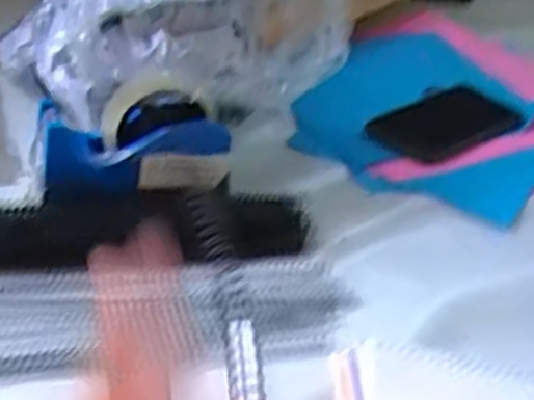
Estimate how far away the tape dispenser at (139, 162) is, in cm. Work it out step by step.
Edges: (34, 145), (230, 131)
Real span parallel to the image plane ~ 15.7 cm
Span in the image = sqrt((230 - 34)**2 + (145 - 131)**2) = 196 px
Focal length ~ 830 px
Distance = focal length * real span / span in the image = 830 * 15.7 / 196 = 66.5 cm
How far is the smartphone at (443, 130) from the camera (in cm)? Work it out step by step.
Edges: (364, 132), (522, 120)
Real span parallel to the image plane ~ 16.0 cm
Span in the image = sqrt((522 - 364)**2 + (132 - 120)**2) = 158 px
Distance = focal length * real span / span in the image = 830 * 16.0 / 158 = 84.1 cm
